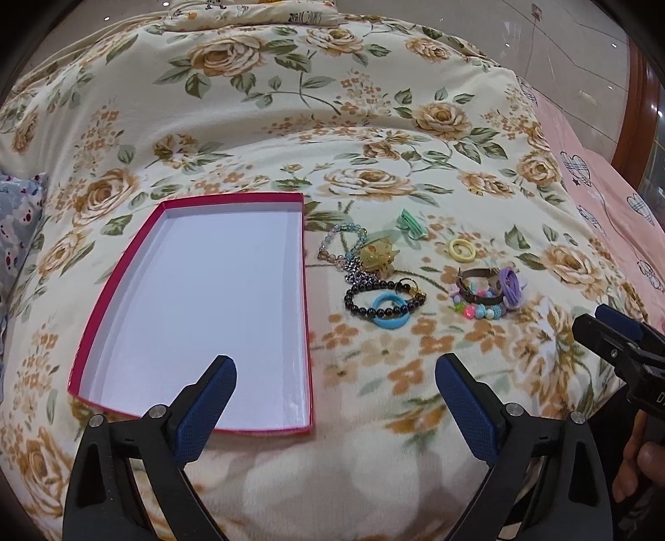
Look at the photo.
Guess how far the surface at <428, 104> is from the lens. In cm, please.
That's 55 cm.
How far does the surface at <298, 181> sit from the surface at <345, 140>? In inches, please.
Just about 8 in.
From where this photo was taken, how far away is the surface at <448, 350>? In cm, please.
About 19 cm.
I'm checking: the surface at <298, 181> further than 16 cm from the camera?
Yes.
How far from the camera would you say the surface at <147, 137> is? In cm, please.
Close to 36 cm.
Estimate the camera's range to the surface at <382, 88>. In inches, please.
It's 20 in away.
